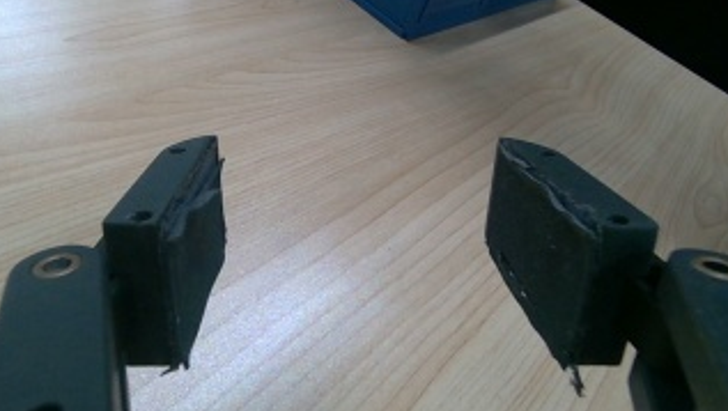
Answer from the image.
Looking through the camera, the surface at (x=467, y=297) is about 21.9 cm away.
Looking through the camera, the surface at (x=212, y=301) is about 17.8 cm away.
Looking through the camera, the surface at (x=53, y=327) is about 5.9 cm away.
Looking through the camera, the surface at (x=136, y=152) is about 20.8 cm away.
